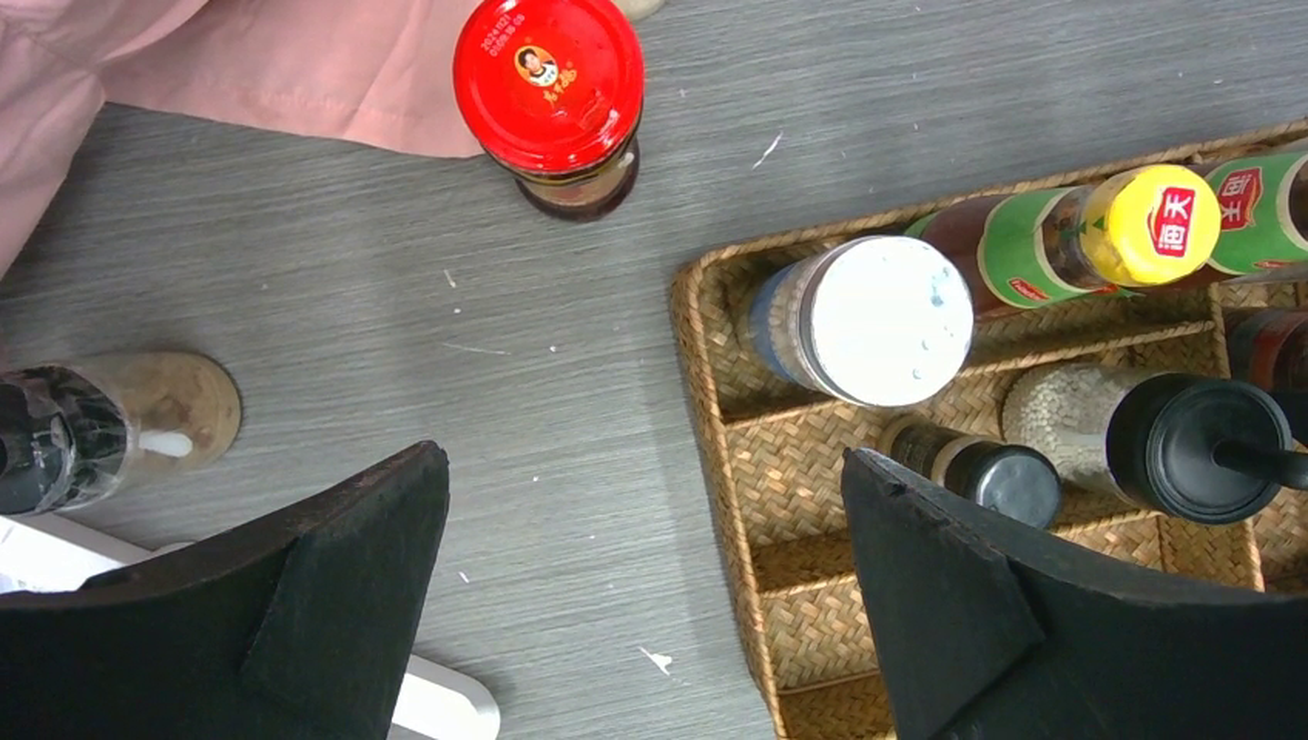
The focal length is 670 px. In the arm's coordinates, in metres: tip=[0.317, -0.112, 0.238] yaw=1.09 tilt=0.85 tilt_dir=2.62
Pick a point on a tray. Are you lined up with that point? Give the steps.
Tray: at (787, 528)
Going straight down, the gripper lands at: (632, 397)
Error right in the picture: about 0.088 m
Error up in the picture: about -0.075 m
Picture right, in the arm's axes = (cos(yaw), sin(yaw)) = (cos(1.09), sin(1.09)) = (0.462, 0.887)
Picture up, in the arm's axes = (-sin(yaw), cos(yaw)) = (-0.887, 0.462)
Move = error right * picture right + error up * picture up = 0.088 * (0.462, 0.887) + (-0.075) * (-0.887, 0.462) = (0.107, 0.043) m
Target = tip + move = (0.317, -0.112) + (0.107, 0.043) = (0.424, -0.069) m
Distance to move = sqrt(0.107^2 + 0.043^2) = 0.115 m
Lined up (within 0.02 m)? 0.115 >= 0.02, so no
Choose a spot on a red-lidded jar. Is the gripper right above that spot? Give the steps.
Red-lidded jar: at (546, 53)
Going straight down, the gripper lands at: (632, 397)
Error right in the picture: about -0.030 m
Error up in the picture: about 0.125 m
Picture right, in the arm's axes = (cos(yaw), sin(yaw)) = (cos(1.09), sin(1.09)) = (0.462, 0.887)
Picture up, in the arm's axes = (-sin(yaw), cos(yaw)) = (-0.887, 0.462)
Move = error right * picture right + error up * picture up = -0.030 * (0.462, 0.887) + 0.125 * (-0.887, 0.462) = (-0.125, 0.031) m
Target = tip + move = (0.317, -0.112) + (-0.125, 0.031) = (0.192, -0.081) m
Distance to move = sqrt((-0.125)^2 + 0.031^2) = 0.129 m
Lined up (within 0.02 m)? 0.129 >= 0.02, so no
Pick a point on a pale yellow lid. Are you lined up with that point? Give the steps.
Pale yellow lid: at (1151, 227)
Going straight down, the gripper lands at: (632, 397)
Error right in the picture: about 0.140 m
Error up in the picture: about 0.056 m
Picture right, in the arm's axes = (cos(yaw), sin(yaw)) = (cos(1.09), sin(1.09)) = (0.462, 0.887)
Picture up, in the arm's axes = (-sin(yaw), cos(yaw)) = (-0.887, 0.462)
Move = error right * picture right + error up * picture up = 0.140 * (0.462, 0.887) + 0.056 * (-0.887, 0.462) = (0.015, 0.150) m
Target = tip + move = (0.317, -0.112) + (0.015, 0.150) = (0.332, 0.038) m
Distance to move = sqrt(0.015^2 + 0.150^2) = 0.151 m
Lined up (within 0.02 m)? 0.151 >= 0.02, so no
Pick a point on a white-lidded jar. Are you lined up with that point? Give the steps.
White-lidded jar: at (856, 327)
Going straight down, the gripper lands at: (632, 397)
Error right in the picture: about 0.072 m
Error up in the picture: about 0.031 m
Picture right, in the arm's axes = (cos(yaw), sin(yaw)) = (cos(1.09), sin(1.09)) = (0.462, 0.887)
Picture up, in the arm's axes = (-sin(yaw), cos(yaw)) = (-0.887, 0.462)
Move = error right * picture right + error up * picture up = 0.072 * (0.462, 0.887) + 0.031 * (-0.887, 0.462) = (0.006, 0.078) m
Target = tip + move = (0.317, -0.112) + (0.006, 0.078) = (0.323, -0.034) m
Distance to move = sqrt(0.006^2 + 0.078^2) = 0.078 m
Lined up (within 0.02 m)? 0.078 >= 0.02, so no
